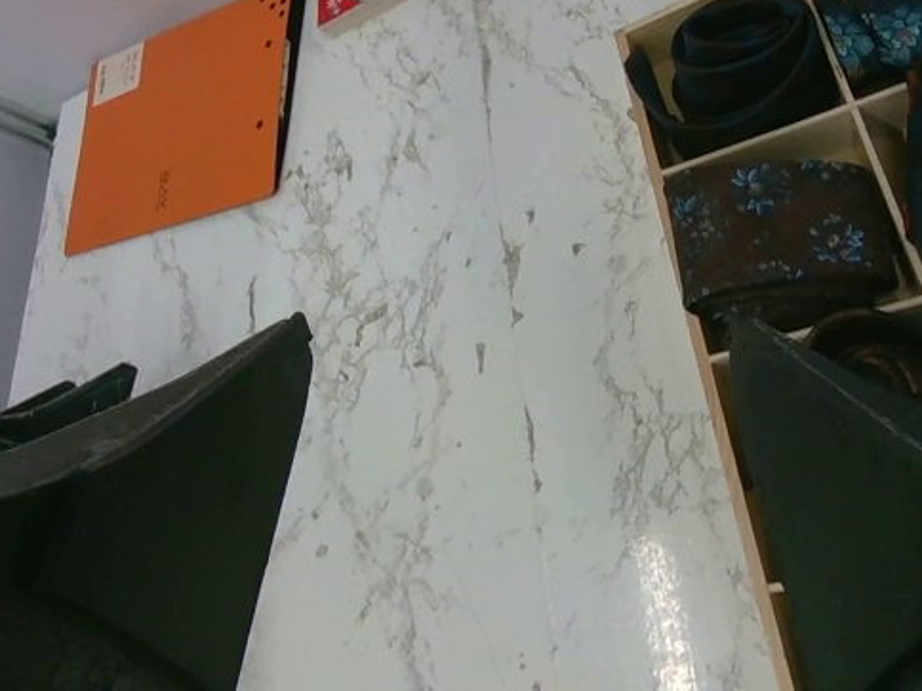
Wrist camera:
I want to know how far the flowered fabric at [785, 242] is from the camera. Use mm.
approx. 364mm
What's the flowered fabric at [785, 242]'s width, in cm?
approx. 10.7cm
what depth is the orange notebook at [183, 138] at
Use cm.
approx. 73.7cm
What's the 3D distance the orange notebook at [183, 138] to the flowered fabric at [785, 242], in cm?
approx. 60.7cm
